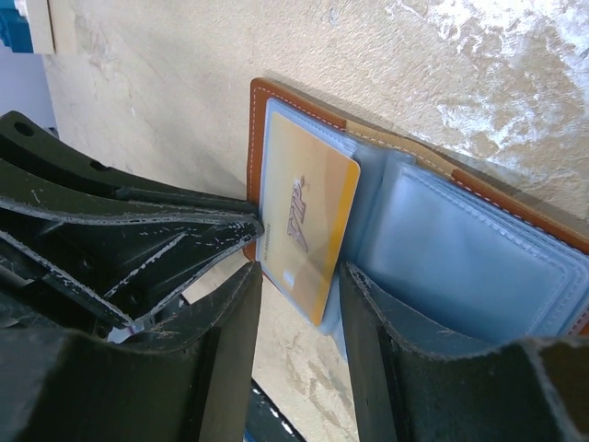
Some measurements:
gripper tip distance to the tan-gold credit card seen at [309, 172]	4 centimetres
